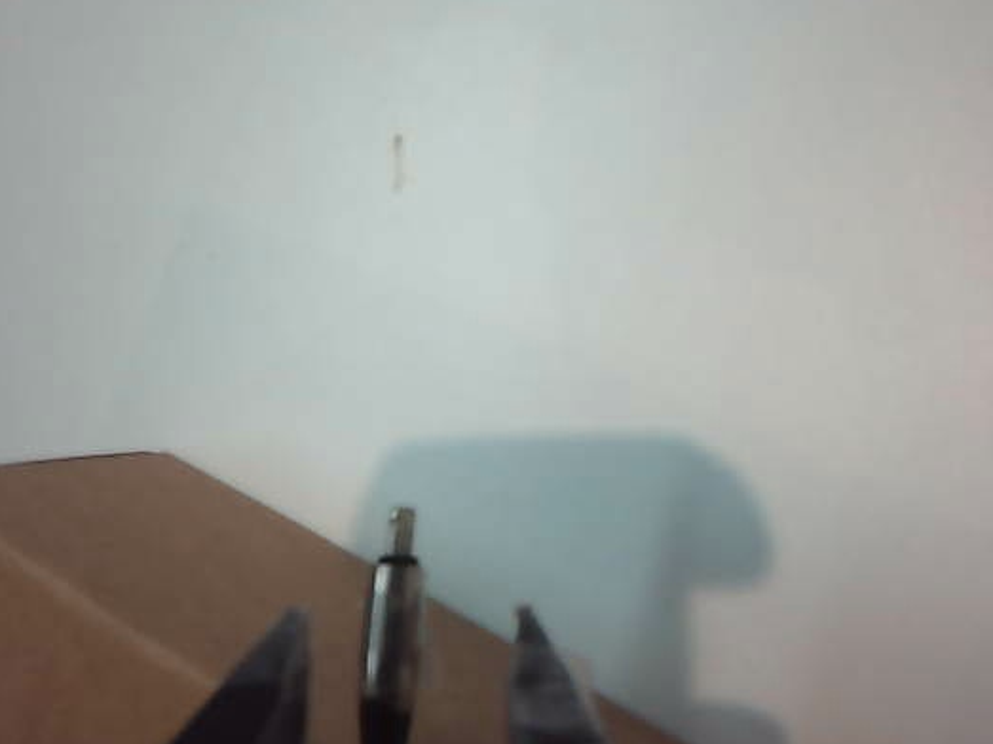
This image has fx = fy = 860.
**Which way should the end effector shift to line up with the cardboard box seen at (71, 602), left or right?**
left

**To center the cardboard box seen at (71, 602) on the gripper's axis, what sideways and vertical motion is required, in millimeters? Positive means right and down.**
[-58, 30]

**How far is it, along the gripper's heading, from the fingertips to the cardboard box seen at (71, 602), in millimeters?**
31

